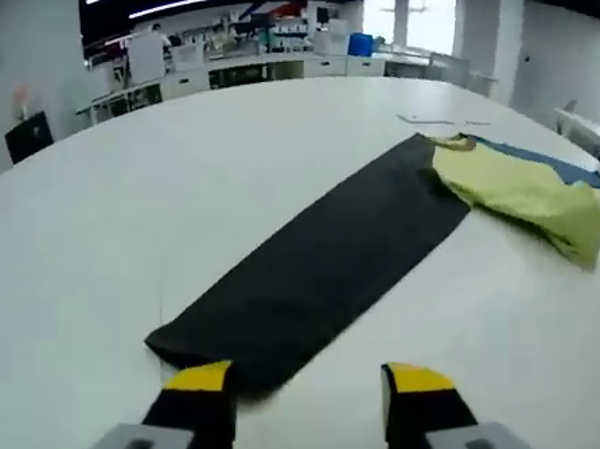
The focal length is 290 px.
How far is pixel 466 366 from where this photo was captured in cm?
14.8

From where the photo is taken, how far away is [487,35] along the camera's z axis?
2902mm

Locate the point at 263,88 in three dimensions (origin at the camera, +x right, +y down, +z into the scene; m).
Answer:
(-0.123, -0.454, 0.862)

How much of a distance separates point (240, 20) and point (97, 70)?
4.518m

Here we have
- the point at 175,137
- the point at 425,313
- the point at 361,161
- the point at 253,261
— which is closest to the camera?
the point at 425,313

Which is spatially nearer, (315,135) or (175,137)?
(315,135)

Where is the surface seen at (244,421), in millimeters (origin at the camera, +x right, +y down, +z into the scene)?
(-33, 112, 132)

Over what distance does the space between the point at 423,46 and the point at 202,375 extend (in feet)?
20.980

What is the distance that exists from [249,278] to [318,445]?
13.5 centimetres

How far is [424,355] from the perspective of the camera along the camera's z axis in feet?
0.521

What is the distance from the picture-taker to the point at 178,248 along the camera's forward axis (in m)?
0.252

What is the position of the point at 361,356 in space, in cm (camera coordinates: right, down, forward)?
(3.9, 8.3, 16.3)

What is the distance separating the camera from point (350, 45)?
2.355 meters

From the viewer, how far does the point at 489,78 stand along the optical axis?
3228 mm

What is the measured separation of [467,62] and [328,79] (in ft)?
13.850

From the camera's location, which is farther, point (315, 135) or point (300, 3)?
point (300, 3)

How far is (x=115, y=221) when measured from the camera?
298 millimetres

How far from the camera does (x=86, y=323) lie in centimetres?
18.2

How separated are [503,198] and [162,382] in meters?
0.373

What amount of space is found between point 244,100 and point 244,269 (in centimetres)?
63.0

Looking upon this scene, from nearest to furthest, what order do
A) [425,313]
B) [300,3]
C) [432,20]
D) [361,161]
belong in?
[425,313] < [361,161] < [432,20] < [300,3]

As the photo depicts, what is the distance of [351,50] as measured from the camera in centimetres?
238.7

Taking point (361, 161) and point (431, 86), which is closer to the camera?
point (361, 161)
